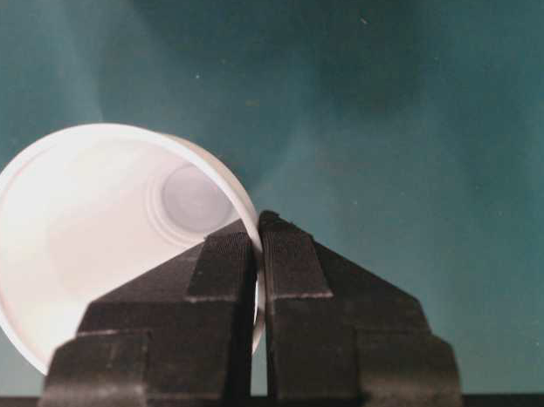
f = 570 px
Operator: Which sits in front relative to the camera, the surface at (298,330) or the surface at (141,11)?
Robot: surface at (298,330)
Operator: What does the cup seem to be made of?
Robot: Probably plastic
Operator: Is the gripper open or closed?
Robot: Closed on the cup's rim
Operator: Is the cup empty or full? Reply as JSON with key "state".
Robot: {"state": "empty"}
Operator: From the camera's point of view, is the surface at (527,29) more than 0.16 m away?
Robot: Yes
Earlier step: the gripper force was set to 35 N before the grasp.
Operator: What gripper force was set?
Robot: 35 N
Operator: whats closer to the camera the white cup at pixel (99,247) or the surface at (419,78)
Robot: white cup at pixel (99,247)
